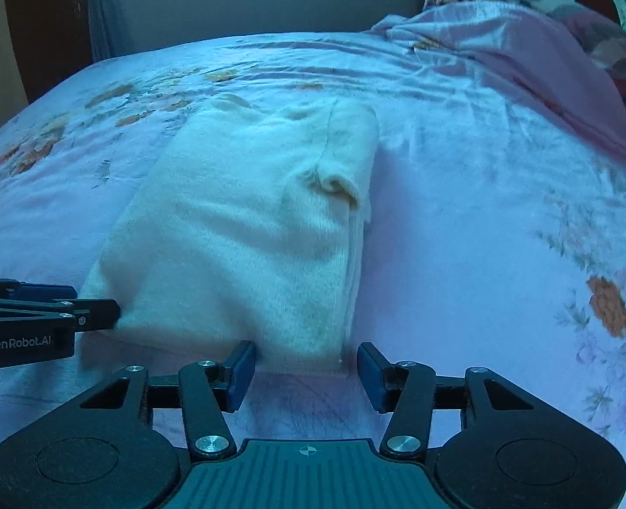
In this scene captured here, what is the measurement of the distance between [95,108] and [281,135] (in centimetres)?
49.1

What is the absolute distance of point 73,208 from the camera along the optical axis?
0.263 meters

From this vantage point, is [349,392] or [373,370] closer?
[373,370]

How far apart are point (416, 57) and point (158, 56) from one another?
819 mm

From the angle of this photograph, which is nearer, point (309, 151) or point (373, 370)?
point (373, 370)

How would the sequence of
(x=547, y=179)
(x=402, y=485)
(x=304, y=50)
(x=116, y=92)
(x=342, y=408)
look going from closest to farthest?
(x=402, y=485), (x=342, y=408), (x=547, y=179), (x=116, y=92), (x=304, y=50)

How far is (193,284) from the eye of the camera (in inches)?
7.18

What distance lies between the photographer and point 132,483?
3.8 cm

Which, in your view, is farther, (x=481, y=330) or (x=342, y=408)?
(x=481, y=330)

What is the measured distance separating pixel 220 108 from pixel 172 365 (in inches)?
10.84

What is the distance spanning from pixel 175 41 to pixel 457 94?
1787 mm

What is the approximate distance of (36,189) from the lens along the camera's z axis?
0.308 m

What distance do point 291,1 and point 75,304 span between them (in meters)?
1.872

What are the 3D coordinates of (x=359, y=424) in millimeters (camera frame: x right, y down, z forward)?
(23, 82, 142)

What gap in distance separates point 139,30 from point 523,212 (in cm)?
218.1

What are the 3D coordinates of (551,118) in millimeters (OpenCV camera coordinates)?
(446, -260, 451)

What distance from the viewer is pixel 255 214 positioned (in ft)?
0.696

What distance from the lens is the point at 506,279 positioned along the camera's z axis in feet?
0.673

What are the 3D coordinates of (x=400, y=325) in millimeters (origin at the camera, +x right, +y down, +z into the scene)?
(51, 41, 181)

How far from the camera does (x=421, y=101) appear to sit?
1.396ft

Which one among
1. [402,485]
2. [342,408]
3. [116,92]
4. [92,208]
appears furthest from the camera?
[116,92]

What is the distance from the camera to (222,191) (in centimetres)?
22.7

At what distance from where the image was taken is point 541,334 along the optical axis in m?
0.173
